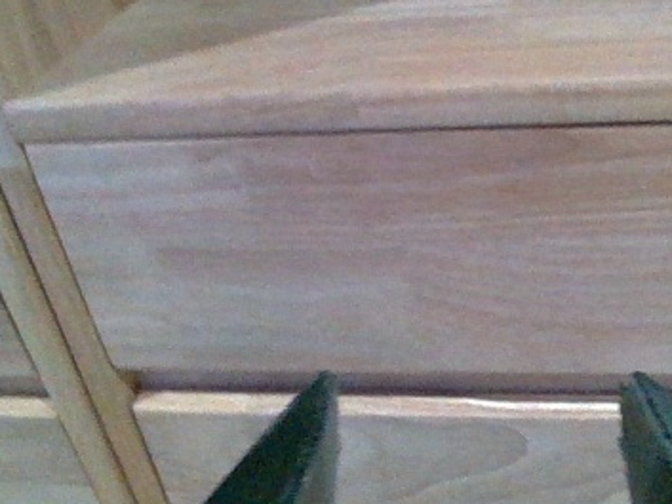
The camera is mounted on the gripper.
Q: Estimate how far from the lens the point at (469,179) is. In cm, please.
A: about 29.8 cm
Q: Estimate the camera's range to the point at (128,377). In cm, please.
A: about 41.2 cm
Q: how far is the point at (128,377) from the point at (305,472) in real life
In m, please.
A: about 0.351 m
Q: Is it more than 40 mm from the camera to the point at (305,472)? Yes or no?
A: yes
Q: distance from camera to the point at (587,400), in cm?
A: about 37.0 cm
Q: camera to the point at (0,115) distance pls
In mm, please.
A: about 322 mm
